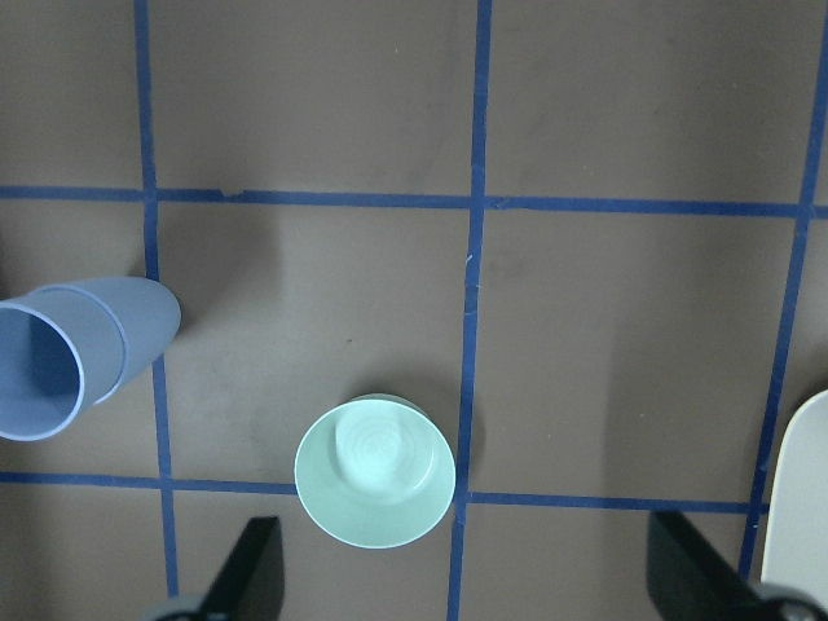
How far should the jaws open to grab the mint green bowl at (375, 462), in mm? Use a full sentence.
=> The mint green bowl at (375, 462) is roughly 115 mm across.
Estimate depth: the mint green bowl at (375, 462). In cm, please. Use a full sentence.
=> Relative to the camera, the mint green bowl at (375, 462) sits at a depth of 48.4 cm.
